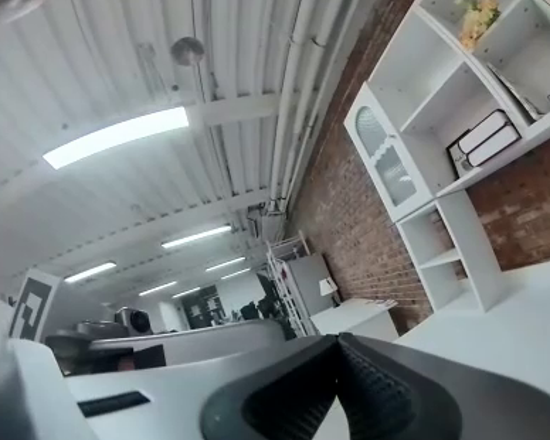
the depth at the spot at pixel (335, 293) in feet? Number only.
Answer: 8.6
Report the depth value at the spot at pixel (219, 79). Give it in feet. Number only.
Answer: 5.9
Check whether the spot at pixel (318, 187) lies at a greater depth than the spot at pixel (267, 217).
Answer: no
